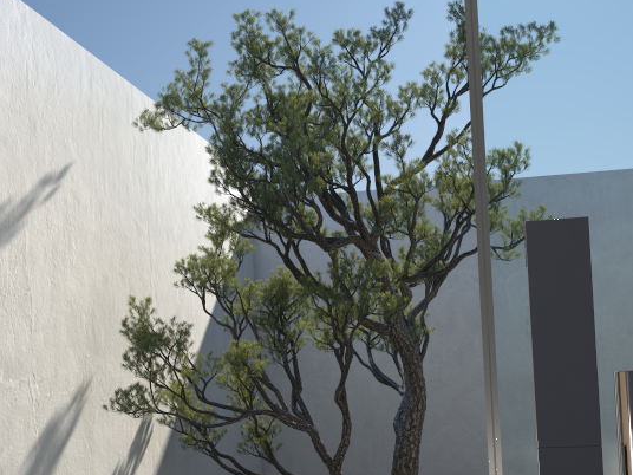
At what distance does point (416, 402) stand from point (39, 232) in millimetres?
2474

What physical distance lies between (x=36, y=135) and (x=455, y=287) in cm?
481

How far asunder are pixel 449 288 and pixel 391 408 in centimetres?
118

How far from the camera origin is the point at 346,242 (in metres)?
6.01

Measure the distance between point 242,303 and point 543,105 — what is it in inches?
137

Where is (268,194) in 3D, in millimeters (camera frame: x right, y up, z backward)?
(-261, 231, -5731)

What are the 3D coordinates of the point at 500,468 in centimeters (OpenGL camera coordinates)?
(60, -75, -336)

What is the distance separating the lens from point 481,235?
3.47 m

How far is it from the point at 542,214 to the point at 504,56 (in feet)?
1.79

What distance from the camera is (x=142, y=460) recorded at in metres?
6.52

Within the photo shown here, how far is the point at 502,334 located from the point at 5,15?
3142mm

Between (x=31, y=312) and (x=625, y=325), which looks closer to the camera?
(x=625, y=325)

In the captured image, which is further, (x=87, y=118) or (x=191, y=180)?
(x=191, y=180)

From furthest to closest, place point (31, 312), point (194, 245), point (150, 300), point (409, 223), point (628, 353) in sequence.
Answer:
point (194, 245) → point (150, 300) → point (409, 223) → point (31, 312) → point (628, 353)

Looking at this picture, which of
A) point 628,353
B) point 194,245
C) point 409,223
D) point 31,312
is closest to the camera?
point 628,353

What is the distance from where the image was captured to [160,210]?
7.25 meters

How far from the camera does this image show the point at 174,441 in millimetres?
7139

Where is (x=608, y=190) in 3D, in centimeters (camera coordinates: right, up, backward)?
(95, 15, -343)

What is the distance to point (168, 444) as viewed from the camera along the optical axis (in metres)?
7.02

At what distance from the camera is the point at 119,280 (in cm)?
641

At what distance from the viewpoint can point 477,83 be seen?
140 inches

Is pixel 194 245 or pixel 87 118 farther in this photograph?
pixel 194 245

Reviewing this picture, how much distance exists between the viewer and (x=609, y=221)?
3.41 metres
